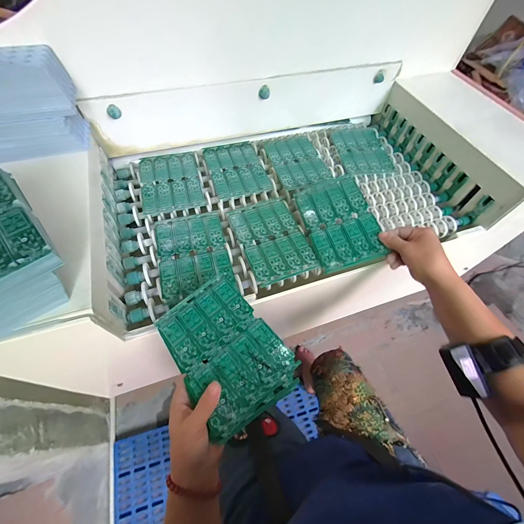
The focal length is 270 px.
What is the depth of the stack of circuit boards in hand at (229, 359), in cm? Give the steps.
Edge pixels: (174, 306), (261, 414)
True size: about 18.8 cm
Apparent size = sqrt((261 - 174)^2 + (414 - 306)^2) = 139 px
Distance from the camera = focal length * true size / apparent size = 270 * 18.8 / 139 = 36.5 cm
